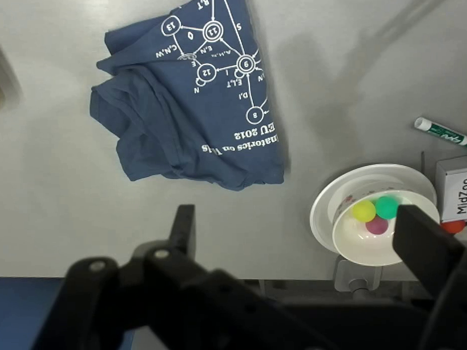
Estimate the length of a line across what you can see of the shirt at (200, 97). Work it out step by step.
True size ≈ 27.9 cm
Endpoints: (98, 122), (266, 81)
Apparent size = √((266 − 98)² + (122 − 81)²) = 173 px
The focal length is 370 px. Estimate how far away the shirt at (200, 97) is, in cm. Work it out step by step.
Depth = focal length × true size / apparent size = 370 × 27.9 / 173 = 59.7 cm
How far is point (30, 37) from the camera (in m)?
0.549
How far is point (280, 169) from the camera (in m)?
0.619
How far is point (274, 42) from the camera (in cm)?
53.8
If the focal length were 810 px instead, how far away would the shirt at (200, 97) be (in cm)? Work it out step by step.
Depth = focal length × true size / apparent size = 810 × 27.9 / 173 = 130.6 cm
